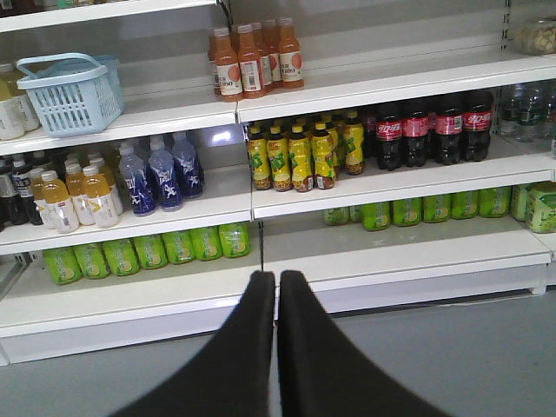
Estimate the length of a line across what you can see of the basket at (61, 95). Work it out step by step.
Actual size ≈ 25.3 cm
Edges: (29, 99), (121, 88)
Size in the image = √((121 - 29)² + (99 - 88)²) = 93 px
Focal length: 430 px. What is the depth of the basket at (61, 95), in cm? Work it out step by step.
Distance from the camera = focal length × actual size / size in the image = 430 × 25.3 / 93 = 117.0 cm
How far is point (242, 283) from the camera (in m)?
1.373
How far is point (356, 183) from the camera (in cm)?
132.6
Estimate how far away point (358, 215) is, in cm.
159.0
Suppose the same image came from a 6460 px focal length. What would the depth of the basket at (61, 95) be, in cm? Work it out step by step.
Distance from the camera = focal length × actual size / size in the image = 6460 × 25.3 / 93 = 1757.4 cm
